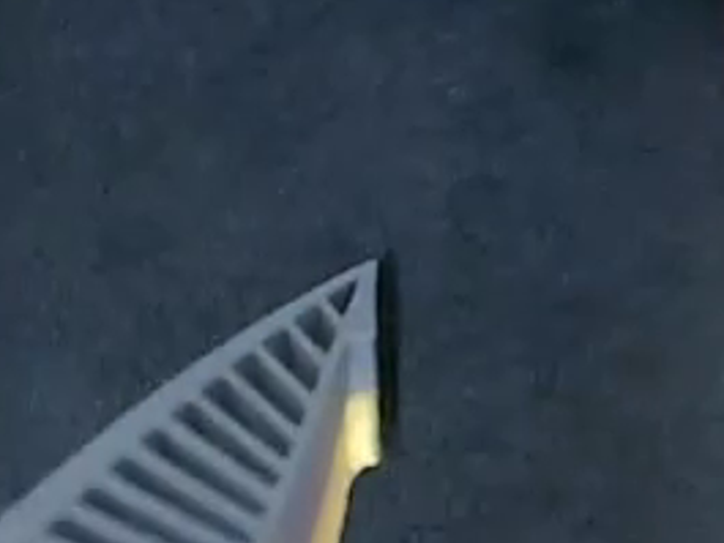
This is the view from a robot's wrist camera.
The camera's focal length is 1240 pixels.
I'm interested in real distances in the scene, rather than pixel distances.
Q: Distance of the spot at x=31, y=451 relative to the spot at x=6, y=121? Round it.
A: 2 in
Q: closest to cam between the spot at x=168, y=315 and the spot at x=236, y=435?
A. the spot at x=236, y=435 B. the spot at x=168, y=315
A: A. the spot at x=236, y=435
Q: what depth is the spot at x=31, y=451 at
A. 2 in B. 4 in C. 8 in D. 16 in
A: C. 8 in
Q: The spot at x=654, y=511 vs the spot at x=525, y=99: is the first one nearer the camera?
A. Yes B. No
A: B. No
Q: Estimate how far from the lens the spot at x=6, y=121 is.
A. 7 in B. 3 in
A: A. 7 in
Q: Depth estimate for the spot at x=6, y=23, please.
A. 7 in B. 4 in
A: A. 7 in
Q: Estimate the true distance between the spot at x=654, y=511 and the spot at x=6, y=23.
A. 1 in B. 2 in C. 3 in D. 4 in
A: D. 4 in
